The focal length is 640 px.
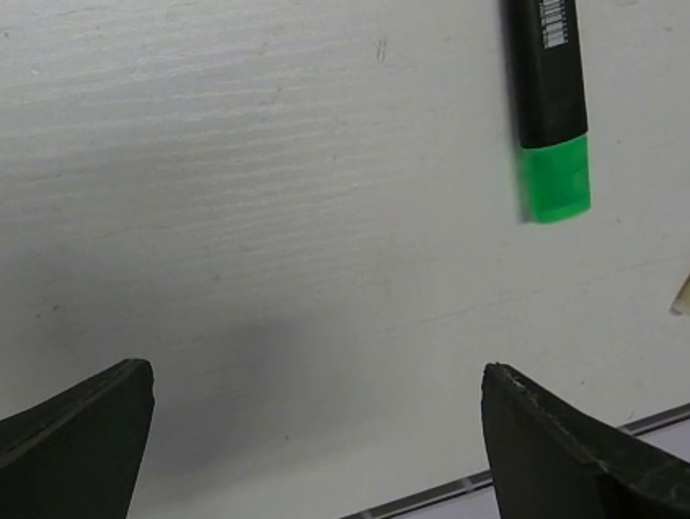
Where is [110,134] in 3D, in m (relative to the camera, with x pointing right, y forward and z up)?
(-0.075, 0.207, 0.040)

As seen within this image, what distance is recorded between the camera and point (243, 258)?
0.236 m

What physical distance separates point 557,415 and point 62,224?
0.559 feet

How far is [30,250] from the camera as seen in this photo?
0.210 m

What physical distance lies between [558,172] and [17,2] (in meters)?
0.194

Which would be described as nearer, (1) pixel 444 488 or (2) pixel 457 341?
(2) pixel 457 341

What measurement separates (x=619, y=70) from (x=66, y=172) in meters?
0.213

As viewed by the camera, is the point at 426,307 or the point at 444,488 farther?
the point at 444,488

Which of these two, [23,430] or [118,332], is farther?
[118,332]

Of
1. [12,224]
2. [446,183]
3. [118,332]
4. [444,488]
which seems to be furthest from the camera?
[444,488]

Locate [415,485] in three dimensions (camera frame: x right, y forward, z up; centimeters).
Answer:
(3.4, 30.2, -10.9)

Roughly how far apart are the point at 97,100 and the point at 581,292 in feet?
0.719

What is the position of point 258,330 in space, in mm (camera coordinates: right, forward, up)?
(-34, 247, -28)

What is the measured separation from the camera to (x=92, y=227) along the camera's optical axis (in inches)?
8.42

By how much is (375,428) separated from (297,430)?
0.037m

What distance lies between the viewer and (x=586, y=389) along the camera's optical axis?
31.9 centimetres

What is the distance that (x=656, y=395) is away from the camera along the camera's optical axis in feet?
1.112

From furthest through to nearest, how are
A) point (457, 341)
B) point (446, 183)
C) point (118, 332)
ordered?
1. point (457, 341)
2. point (446, 183)
3. point (118, 332)

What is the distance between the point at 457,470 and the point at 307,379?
101 millimetres

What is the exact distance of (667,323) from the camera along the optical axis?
0.323 metres

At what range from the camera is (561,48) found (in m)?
0.236

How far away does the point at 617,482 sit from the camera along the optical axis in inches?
3.05

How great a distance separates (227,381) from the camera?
0.820 ft
